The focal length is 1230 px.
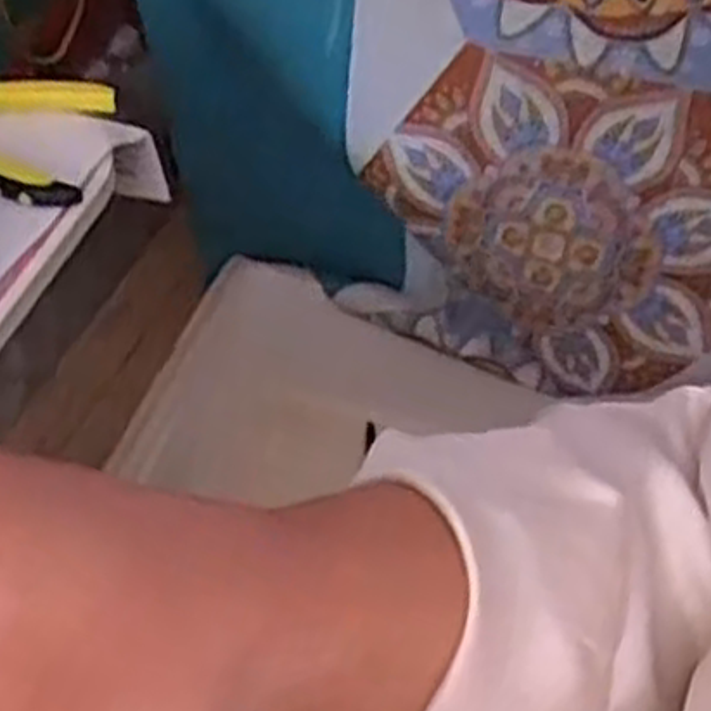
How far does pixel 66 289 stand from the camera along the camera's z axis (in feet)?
3.64

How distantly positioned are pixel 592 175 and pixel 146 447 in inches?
20.25

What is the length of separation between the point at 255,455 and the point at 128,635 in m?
0.98

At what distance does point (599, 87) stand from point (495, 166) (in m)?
0.09

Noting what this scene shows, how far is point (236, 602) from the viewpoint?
221 millimetres

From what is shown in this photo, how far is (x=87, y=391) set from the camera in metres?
1.19

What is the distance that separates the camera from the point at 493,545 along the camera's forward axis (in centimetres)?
28.8

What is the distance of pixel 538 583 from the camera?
0.29 metres

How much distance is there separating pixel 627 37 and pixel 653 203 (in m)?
0.12

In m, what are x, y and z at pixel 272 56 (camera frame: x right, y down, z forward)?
(-0.059, -0.211, 0.885)

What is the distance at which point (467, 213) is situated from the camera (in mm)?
896

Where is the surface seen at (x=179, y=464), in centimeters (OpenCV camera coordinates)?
(-17.0, 10.5, 117.7)

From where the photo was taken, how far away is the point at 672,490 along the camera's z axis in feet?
1.11

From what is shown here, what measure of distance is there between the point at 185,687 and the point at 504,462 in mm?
125

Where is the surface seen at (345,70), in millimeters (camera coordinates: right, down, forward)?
(-7, -199, 873)

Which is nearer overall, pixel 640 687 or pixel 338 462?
pixel 640 687

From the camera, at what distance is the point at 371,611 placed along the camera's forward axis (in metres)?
0.24

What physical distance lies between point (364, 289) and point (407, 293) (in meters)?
0.04

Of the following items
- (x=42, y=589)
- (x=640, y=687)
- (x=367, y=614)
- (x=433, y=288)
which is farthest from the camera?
(x=433, y=288)

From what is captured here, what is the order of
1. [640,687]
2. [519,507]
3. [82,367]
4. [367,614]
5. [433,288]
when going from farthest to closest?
1. [82,367]
2. [433,288]
3. [640,687]
4. [519,507]
5. [367,614]

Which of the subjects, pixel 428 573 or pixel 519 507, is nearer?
pixel 428 573

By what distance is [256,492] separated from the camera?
1.21 meters

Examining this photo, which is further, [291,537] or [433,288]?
[433,288]
